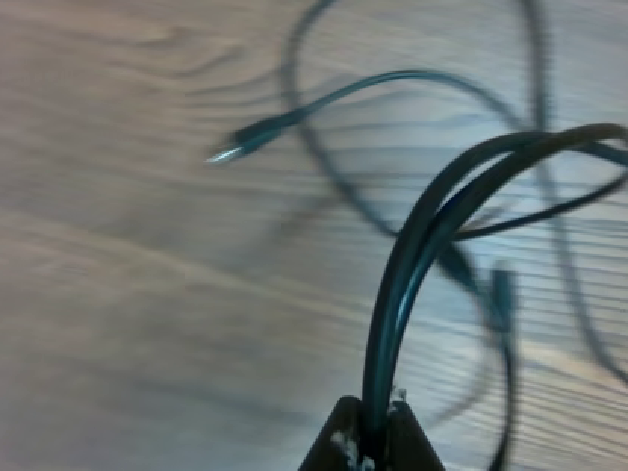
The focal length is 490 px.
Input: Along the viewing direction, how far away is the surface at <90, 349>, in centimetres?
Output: 29.5 centimetres
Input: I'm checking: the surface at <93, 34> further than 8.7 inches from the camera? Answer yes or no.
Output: yes
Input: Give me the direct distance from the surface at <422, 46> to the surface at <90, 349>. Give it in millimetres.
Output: 254 millimetres
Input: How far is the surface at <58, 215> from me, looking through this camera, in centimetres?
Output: 29.4 centimetres
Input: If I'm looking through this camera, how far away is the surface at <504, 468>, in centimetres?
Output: 27.5 centimetres
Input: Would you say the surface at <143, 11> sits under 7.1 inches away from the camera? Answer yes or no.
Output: no
